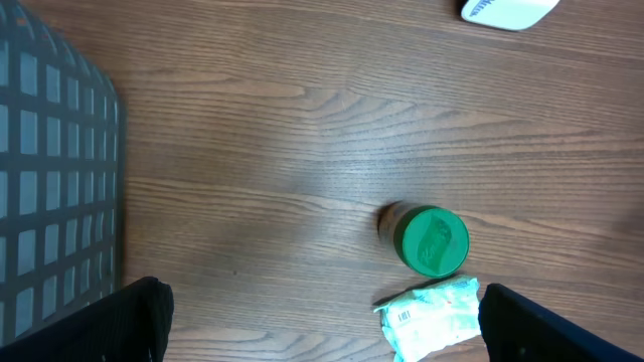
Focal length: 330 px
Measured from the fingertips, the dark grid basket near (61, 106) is 10 inches away.
